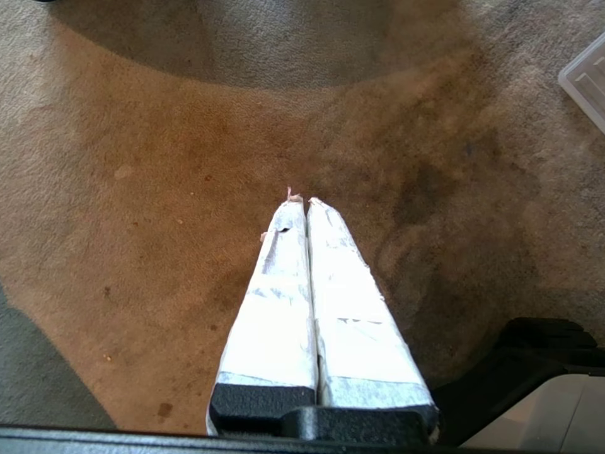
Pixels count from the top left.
* **the spot at pixel (x=167, y=404) distance from the spot at pixel (x=174, y=318) (cm):** 13
* **the spot at pixel (x=167, y=404) depth value (cm):** 57
* **the spot at pixel (x=174, y=318) depth (cm):** 57
* **direct distance the spot at pixel (x=478, y=196)–the spot at pixel (x=121, y=273) (cm):** 53
* **the spot at pixel (x=121, y=273) depth (cm):** 57
* **the spot at pixel (x=51, y=314) → the spot at pixel (x=390, y=77) length (cm):** 60
* **the spot at pixel (x=287, y=181) depth (cm):** 59
